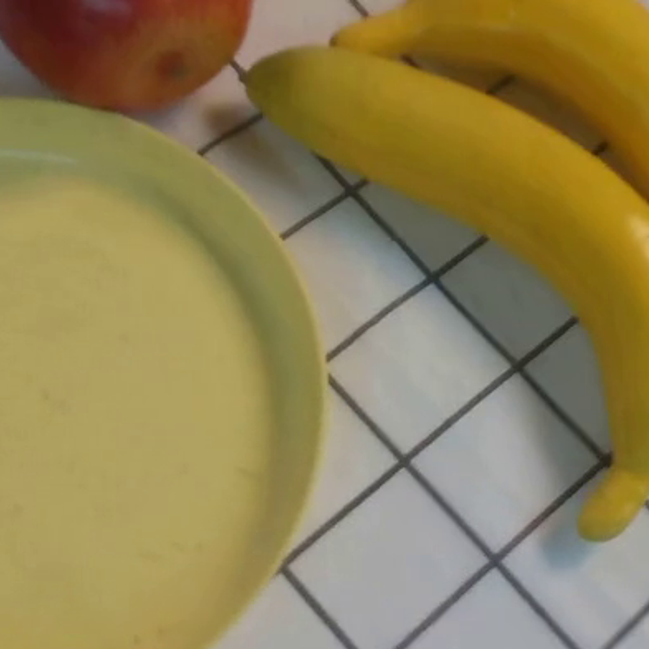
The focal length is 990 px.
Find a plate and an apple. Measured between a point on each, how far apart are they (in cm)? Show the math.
Plate: at (94, 413), depth ~ 29.1 cm
Apple: at (123, 42), depth ~ 27.4 cm
Difference across the image ~ 10.3 cm
Depth difference = 29.1 - 27.4 = 1.7 cm
Distance = sqrt(difference across the image**2 + depth difference**2) = sqrt(10.3**2 + 1.7**2) = 10.4 cm
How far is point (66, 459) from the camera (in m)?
0.287
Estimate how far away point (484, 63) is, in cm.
32.8
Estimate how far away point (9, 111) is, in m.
0.299
